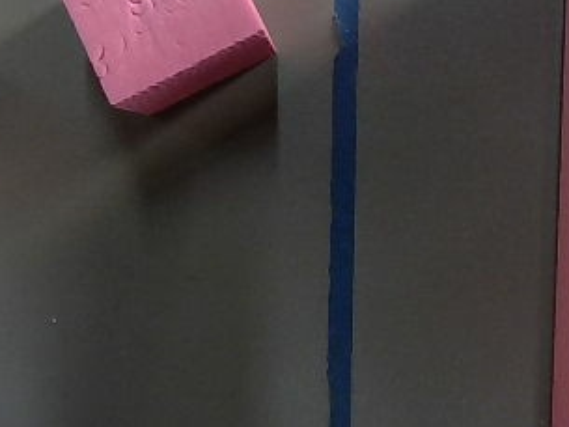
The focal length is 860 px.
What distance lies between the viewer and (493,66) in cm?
34.8

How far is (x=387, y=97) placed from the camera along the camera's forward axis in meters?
0.352

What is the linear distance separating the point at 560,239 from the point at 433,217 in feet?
0.163

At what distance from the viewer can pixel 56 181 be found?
1.191 ft

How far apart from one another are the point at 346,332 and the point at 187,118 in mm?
110

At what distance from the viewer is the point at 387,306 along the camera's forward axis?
0.356 m

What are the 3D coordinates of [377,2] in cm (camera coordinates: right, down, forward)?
(3.8, -8.7, 35.0)

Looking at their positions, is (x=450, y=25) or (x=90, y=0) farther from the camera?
(x=450, y=25)

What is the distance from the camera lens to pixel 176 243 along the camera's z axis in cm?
36.1

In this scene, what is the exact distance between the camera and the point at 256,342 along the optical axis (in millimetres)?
361

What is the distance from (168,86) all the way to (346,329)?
0.405ft

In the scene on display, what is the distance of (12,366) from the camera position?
0.369m

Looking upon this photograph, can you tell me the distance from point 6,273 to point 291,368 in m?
0.127

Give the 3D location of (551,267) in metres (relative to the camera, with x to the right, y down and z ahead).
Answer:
(0.107, 0.021, 0.352)

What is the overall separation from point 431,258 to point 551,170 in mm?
60

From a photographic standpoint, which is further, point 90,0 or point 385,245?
point 385,245

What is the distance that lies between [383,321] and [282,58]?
11.6 centimetres

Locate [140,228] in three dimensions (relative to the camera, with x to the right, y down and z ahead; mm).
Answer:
(-60, 6, 362)

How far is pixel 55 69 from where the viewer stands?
14.20 inches

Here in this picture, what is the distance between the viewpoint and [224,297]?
0.361 m

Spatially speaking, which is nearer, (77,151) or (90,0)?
(90,0)
